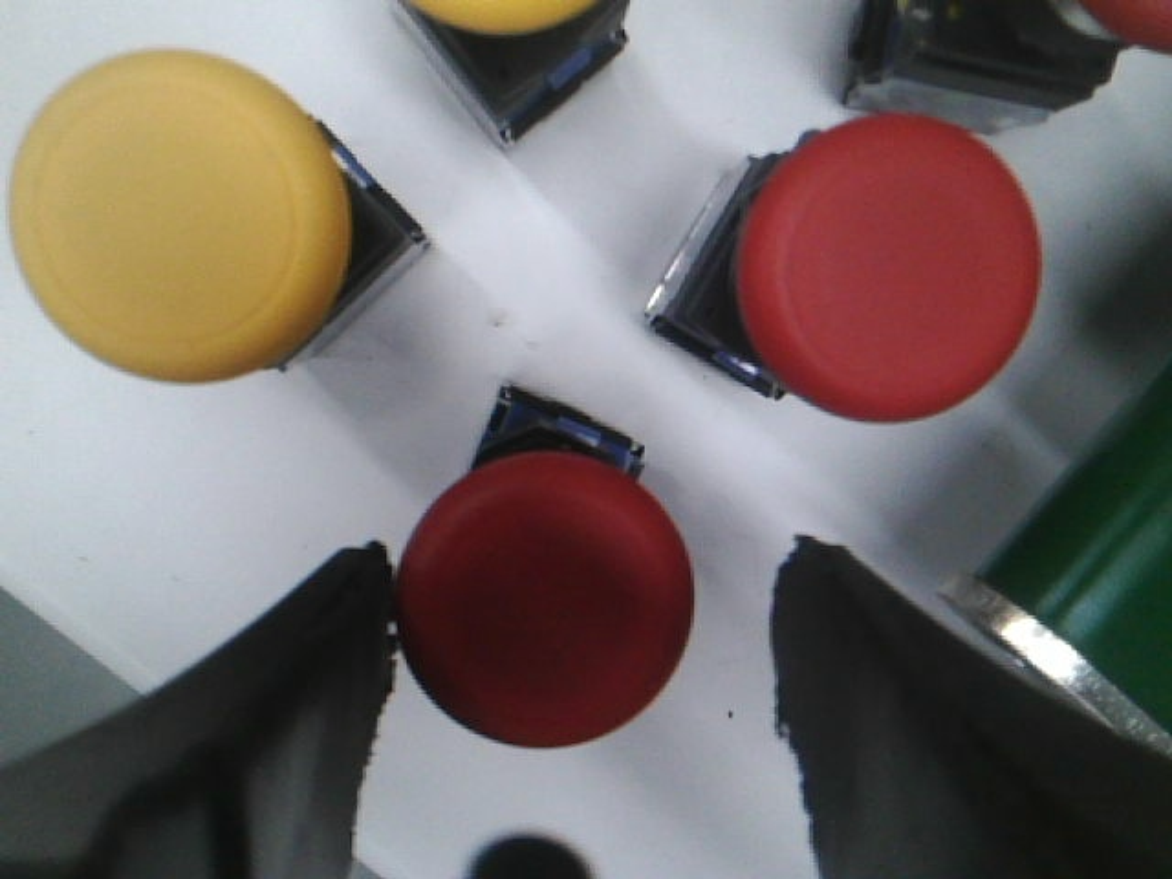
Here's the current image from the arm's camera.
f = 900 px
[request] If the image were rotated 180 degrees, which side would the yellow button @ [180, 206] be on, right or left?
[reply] right
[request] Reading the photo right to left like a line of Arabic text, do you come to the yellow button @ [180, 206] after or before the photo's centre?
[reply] after
